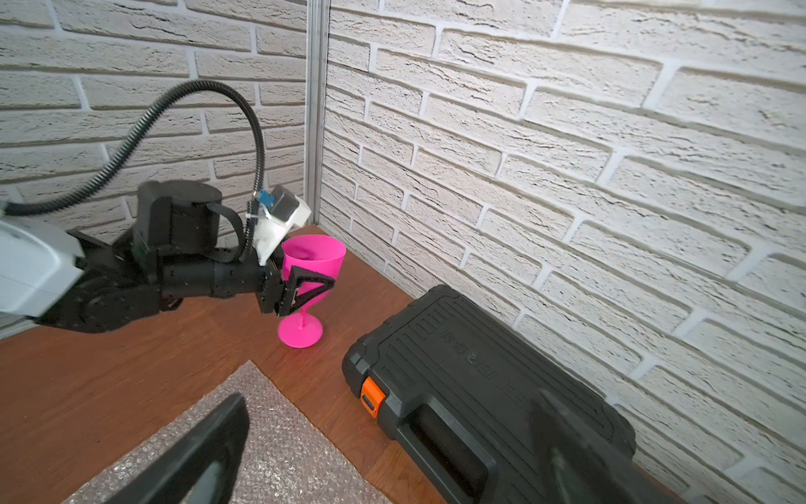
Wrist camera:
**Question:** which way to nudge the arm for the bubble wrap sheet near <295, 468>, left or right
Tell me briefly.
**Answer:** Left!

**Question:** Need the left-right offset of the black tool case near <460, 375> wrt the fingertips. (in inches) Tell me briefly.
**Answer:** Close to 4in to the right.

**Question:** How far in the gripper's pointing direction does the bubble wrap sheet near <295, 468> lie beyond the fingertips, in inches? Tell me briefly.
**Answer:** Approx. 6in.

**Question:** in my own camera frame should I move up or down so I'm pointing straight at the bubble wrap sheet near <295, 468>
Tell me briefly.
**Answer:** I'd say down.

